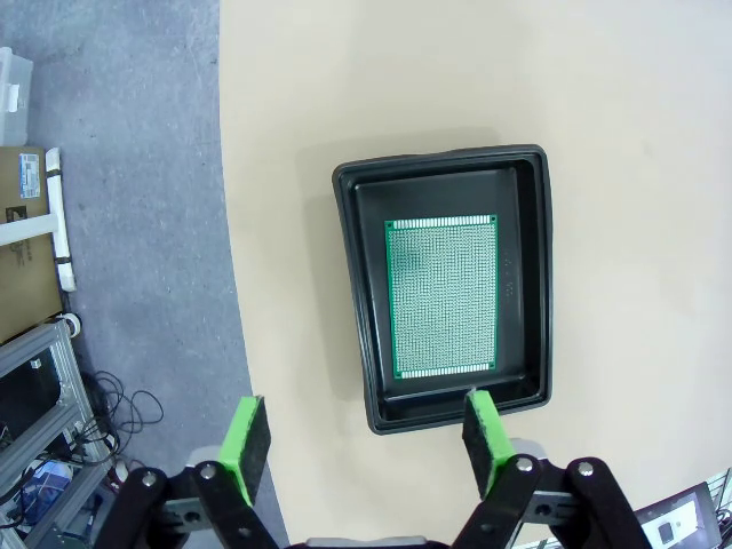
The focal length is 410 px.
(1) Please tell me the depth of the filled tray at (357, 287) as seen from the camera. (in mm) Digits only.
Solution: 257
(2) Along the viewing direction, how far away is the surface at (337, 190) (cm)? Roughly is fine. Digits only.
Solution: 24
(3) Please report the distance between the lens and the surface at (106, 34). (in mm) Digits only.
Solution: 947
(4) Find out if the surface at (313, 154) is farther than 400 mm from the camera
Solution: No.
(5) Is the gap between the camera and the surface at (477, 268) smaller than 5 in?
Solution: No.
